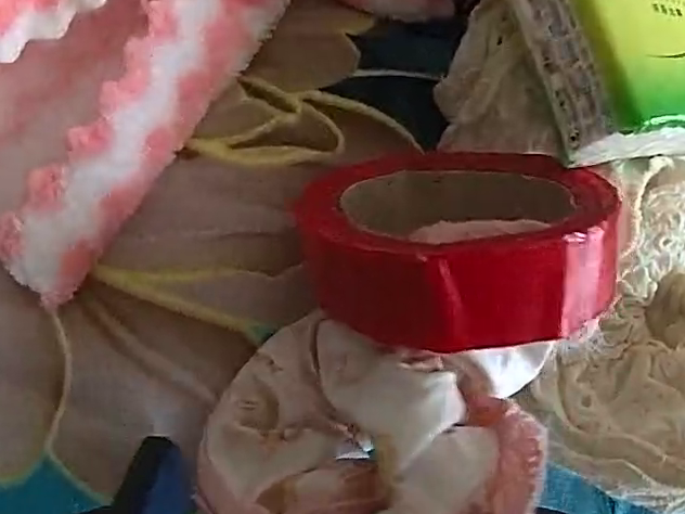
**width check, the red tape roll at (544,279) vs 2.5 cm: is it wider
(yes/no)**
Yes.

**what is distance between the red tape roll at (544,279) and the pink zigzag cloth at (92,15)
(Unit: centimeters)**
I'd say 9.7 cm.

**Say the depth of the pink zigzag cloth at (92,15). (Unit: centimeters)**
Around 11.9 cm.

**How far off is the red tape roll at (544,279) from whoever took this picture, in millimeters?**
Roughly 88 mm.

